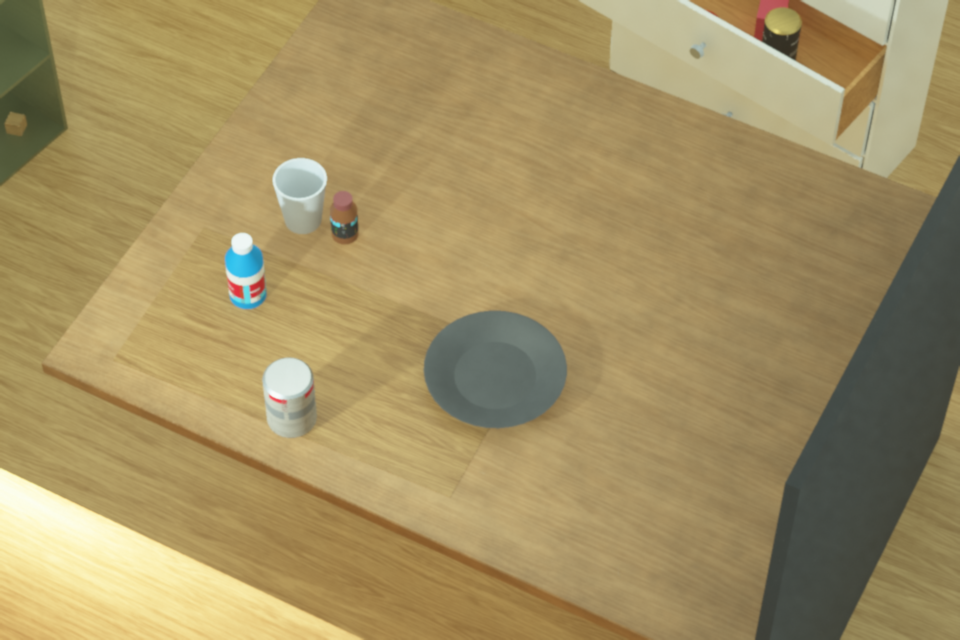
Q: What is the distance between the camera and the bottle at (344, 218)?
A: 3.85 meters.
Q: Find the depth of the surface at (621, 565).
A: 3.56 meters.
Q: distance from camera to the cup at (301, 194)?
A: 3.92 meters.
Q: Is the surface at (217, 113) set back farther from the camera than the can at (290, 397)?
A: Yep.
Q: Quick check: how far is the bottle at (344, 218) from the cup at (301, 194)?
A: 0.11 meters.
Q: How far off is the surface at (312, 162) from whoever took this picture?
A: 3.87 meters.
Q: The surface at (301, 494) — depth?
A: 4.38 meters.
